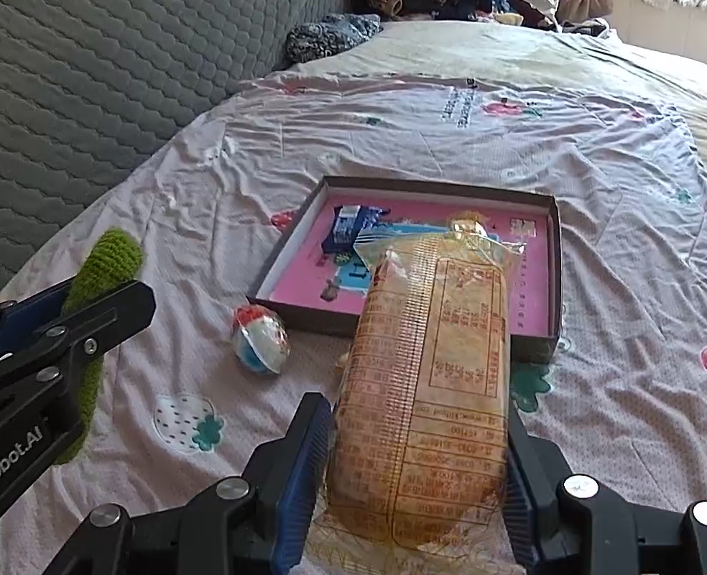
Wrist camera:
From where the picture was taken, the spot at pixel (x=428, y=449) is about 8.7cm away.
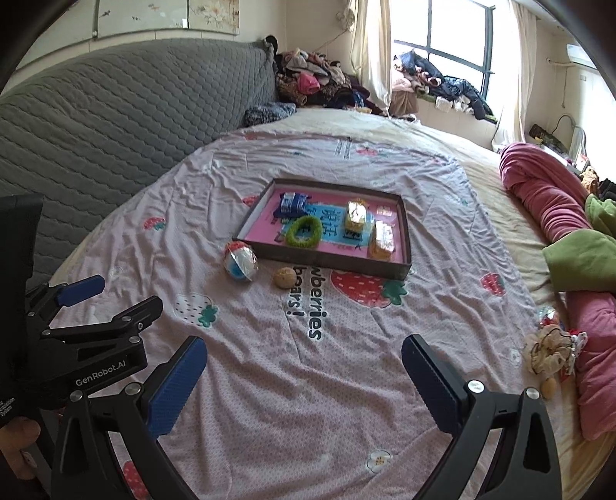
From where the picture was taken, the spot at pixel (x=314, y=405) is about 22.7cm away.
